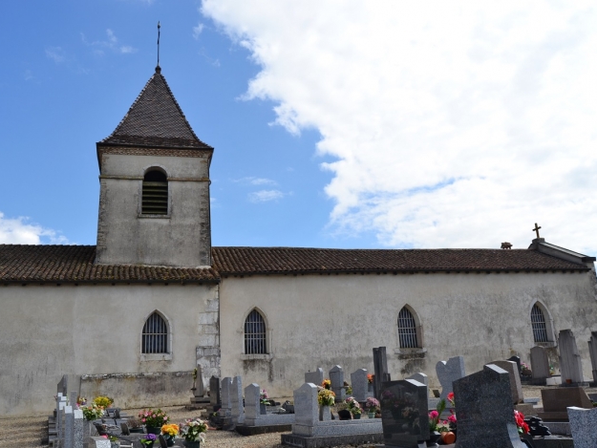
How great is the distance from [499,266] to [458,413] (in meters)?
18.2

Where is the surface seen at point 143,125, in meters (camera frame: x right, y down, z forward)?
(-6.60, -4.19, 22.10)

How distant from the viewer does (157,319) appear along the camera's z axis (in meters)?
18.5

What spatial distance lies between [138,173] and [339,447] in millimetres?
14589

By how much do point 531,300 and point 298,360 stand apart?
11.4 meters

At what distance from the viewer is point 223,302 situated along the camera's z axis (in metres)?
19.8

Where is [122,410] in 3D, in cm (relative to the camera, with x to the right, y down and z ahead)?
(-561, 595, 1653)

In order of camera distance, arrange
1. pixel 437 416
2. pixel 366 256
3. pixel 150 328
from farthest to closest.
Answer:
1. pixel 366 256
2. pixel 150 328
3. pixel 437 416

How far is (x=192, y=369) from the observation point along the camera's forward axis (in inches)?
712

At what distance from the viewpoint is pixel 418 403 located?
7.90m

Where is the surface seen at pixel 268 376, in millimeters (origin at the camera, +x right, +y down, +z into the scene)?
(-1111, 5695, 19503)

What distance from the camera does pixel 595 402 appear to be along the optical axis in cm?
1127

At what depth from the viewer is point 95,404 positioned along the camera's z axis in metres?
10.9

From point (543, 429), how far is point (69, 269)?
1571cm

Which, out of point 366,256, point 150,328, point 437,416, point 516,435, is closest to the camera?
point 516,435

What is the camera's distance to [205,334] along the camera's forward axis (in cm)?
1856

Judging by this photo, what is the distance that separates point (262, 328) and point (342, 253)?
564 cm

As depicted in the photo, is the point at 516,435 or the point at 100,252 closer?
the point at 516,435

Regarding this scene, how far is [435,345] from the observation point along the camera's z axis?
21.9m

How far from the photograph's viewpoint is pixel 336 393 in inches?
623

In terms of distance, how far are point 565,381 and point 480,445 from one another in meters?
12.9

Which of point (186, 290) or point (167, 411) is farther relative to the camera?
point (186, 290)

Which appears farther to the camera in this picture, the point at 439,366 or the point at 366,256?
the point at 366,256
